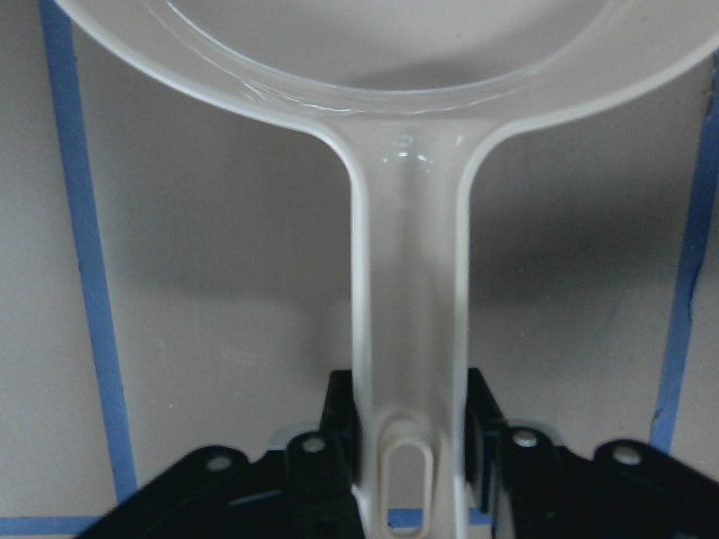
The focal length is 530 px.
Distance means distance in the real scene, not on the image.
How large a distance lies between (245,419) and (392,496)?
73mm

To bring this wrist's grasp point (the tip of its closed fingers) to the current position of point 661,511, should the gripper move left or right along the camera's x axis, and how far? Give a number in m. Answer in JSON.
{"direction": "right", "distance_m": 0.041}

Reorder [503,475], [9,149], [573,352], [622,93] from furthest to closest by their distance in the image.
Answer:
1. [573,352]
2. [9,149]
3. [622,93]
4. [503,475]

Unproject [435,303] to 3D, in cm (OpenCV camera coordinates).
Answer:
(2.0, 1.0, 15.4)

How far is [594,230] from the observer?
0.208 meters

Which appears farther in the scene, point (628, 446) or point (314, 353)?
point (314, 353)

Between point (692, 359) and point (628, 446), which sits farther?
point (692, 359)

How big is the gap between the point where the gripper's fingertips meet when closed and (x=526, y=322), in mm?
80

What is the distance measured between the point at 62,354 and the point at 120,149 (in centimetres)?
8.8

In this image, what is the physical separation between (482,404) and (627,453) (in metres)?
0.036

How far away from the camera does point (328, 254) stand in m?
0.206

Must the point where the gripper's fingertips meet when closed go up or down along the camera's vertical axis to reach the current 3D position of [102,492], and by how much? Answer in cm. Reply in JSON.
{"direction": "down", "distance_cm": 6.1}

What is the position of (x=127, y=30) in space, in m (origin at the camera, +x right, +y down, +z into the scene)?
(-0.070, -0.069, 0.151)

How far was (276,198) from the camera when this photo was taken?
20.0cm

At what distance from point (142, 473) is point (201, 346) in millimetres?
67

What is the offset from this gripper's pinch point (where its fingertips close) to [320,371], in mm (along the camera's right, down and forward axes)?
(-31, 4, 60)

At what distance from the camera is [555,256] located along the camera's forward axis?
0.688ft

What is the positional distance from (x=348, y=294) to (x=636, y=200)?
11.9 centimetres

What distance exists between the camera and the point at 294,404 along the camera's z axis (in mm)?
223

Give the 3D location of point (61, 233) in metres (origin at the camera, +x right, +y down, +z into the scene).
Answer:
(-0.118, -0.013, 0.201)

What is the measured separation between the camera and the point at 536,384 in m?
0.225

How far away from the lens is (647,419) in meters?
0.231

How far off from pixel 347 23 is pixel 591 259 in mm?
131

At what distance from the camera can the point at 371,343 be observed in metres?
0.153

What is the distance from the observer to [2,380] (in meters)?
0.216

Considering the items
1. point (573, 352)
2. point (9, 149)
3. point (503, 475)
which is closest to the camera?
point (503, 475)

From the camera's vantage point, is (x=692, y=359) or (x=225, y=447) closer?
(x=225, y=447)
